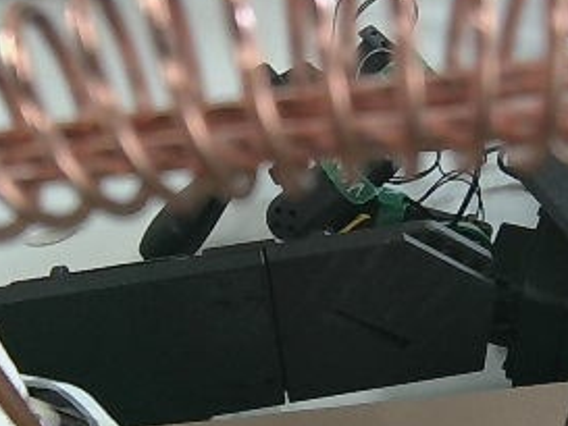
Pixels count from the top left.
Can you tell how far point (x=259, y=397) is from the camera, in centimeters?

Roughly 47.8cm

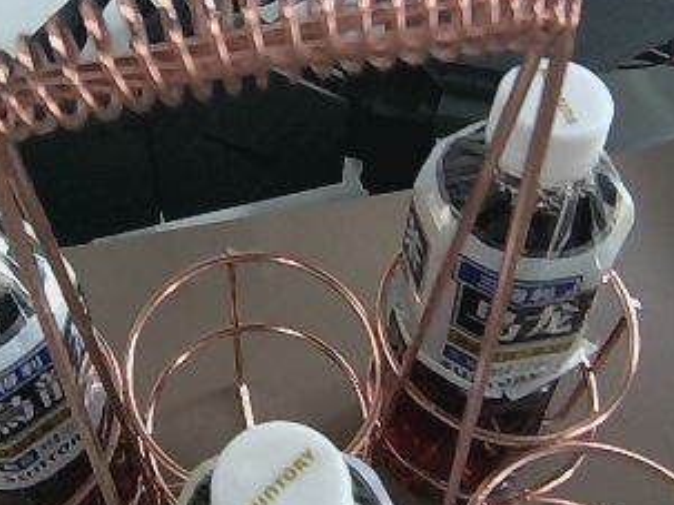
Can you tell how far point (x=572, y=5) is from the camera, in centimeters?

Roughly 15.5cm

